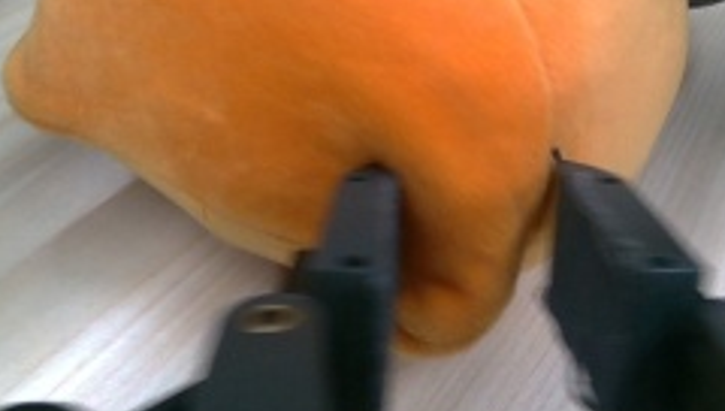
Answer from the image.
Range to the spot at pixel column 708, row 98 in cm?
Approx. 22.1 centimeters.
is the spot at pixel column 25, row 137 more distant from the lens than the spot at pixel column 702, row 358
Yep.
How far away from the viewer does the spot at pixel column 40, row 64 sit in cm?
Approx. 12.0 centimeters.
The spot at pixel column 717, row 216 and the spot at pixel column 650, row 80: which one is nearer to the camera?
The spot at pixel column 650, row 80.
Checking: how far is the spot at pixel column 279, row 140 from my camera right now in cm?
Approx. 10.0 centimeters.
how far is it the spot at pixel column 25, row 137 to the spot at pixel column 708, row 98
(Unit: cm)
Approx. 21.5 centimeters.
